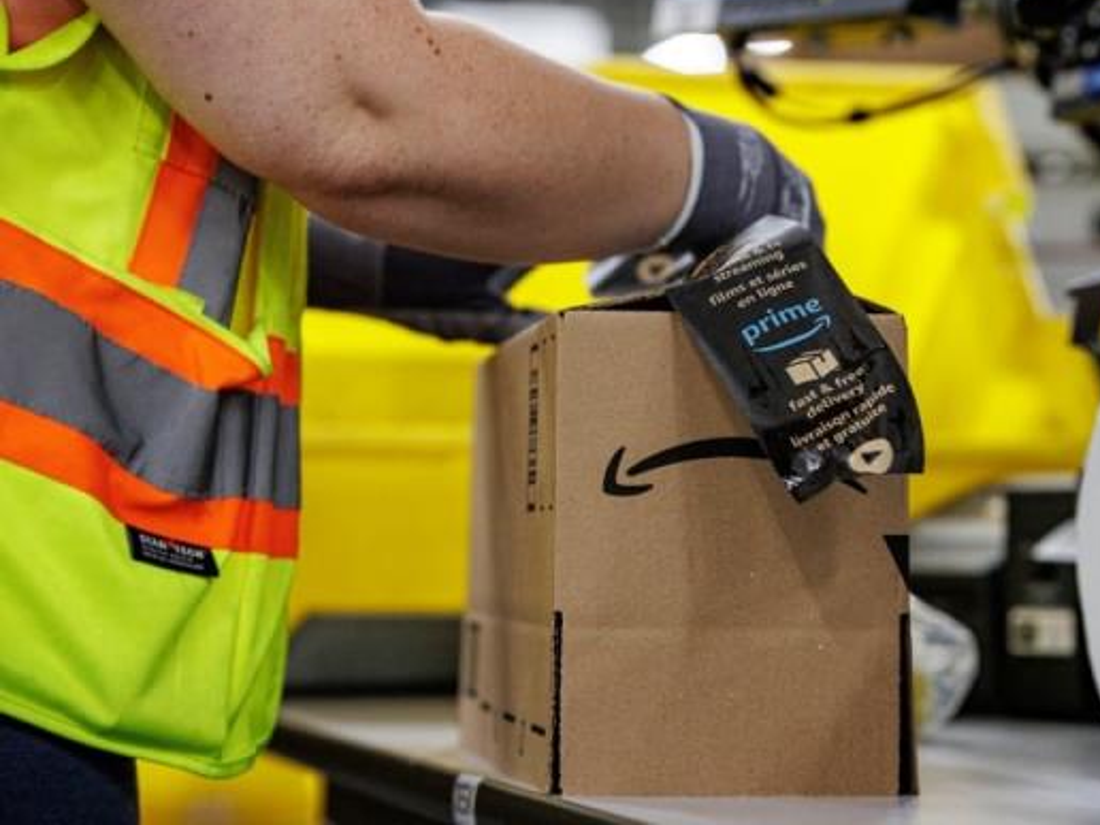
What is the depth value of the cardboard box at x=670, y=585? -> That's 150.5 centimetres.
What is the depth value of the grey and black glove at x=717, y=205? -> That's 159.1 centimetres.
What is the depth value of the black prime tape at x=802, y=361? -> That's 145.5 centimetres.
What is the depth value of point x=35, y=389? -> That's 141.8 centimetres.
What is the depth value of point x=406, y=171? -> That's 144.8 centimetres.
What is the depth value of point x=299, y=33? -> That's 140.0 centimetres.
